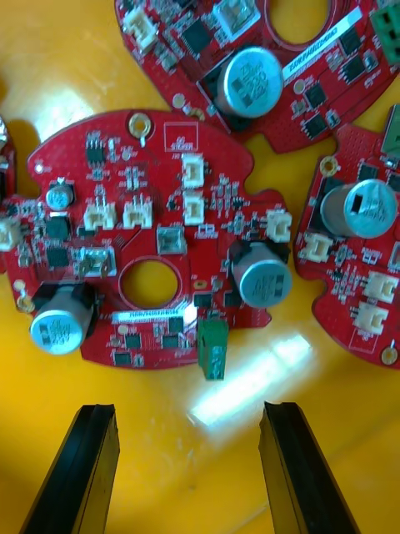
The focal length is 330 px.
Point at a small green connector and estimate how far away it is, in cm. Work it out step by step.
Pixel: (212, 338)
Opposite edges: (212, 319), (212, 380)
Apparent span = 380 − 319 = 61 px
Real span ≈ 2.0 cm
Depth = focal length × real span / apparent span = 330 × 2.0 / 61 = 10.8 cm
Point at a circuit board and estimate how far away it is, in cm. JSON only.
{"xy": [187, 54], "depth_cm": 9.3}
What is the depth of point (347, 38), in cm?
9.7
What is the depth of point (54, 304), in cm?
9.8
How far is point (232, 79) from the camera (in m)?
0.082
